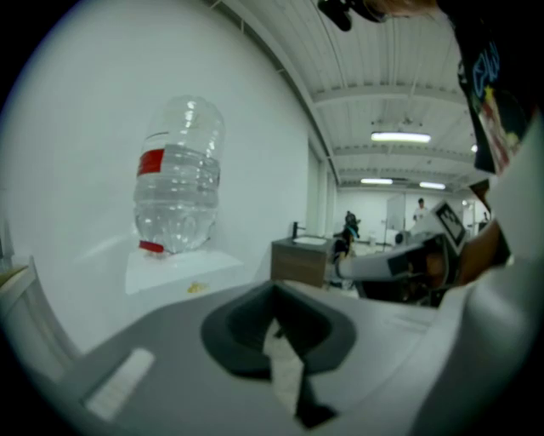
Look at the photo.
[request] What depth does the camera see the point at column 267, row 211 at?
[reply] About 40.5in.
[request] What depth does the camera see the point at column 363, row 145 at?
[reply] About 109.7in.
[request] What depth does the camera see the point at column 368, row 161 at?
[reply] About 136.9in.
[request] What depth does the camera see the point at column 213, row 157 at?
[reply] About 13.3in.
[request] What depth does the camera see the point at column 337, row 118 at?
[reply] About 81.3in.
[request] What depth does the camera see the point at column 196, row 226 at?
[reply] About 12.0in.
